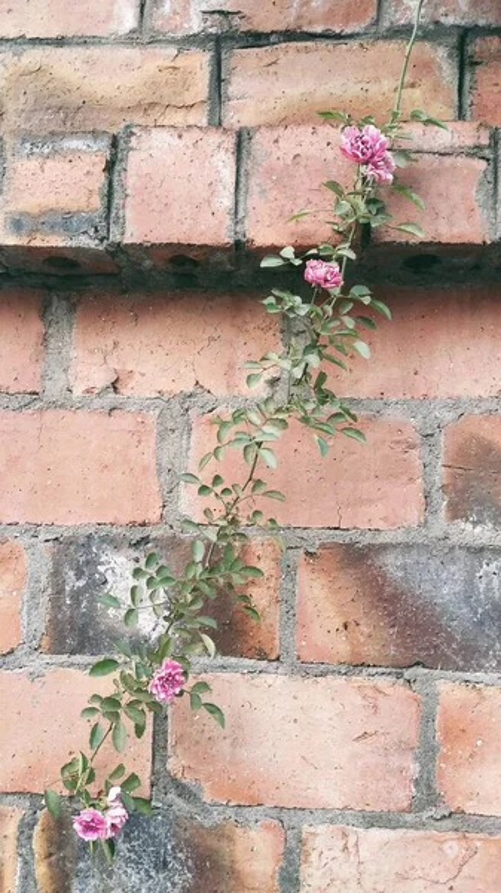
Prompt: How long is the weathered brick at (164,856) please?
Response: It measures roughly 0.23 meters.

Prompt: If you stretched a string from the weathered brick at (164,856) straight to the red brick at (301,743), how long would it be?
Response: The distance is about 0.17 meters.

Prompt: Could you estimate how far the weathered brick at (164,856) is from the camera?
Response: About 1.64 meters.

